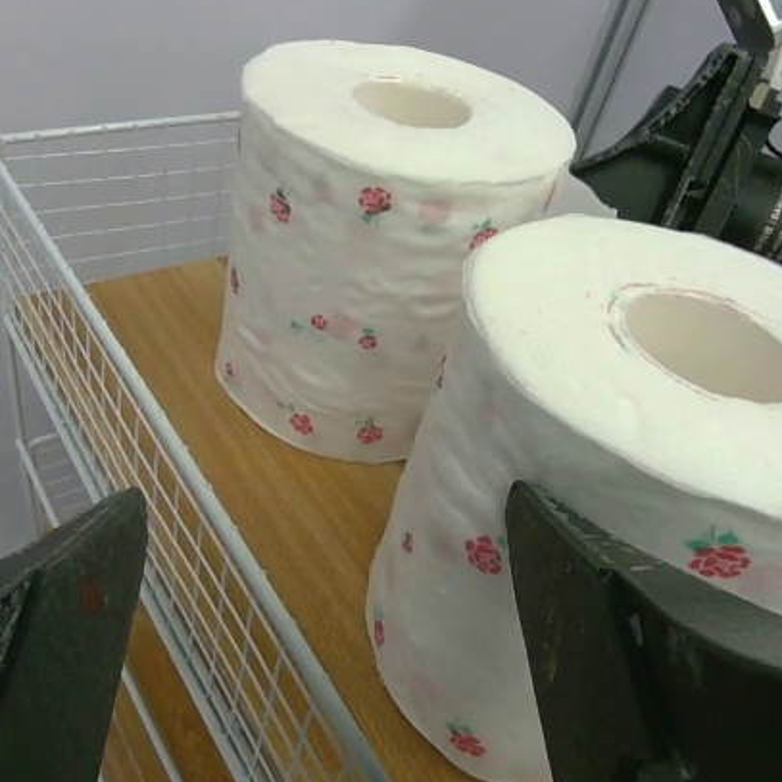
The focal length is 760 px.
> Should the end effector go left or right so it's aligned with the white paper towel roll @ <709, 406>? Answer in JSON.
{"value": "right"}
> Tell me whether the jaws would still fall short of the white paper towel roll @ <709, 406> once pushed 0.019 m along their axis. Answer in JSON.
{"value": false}
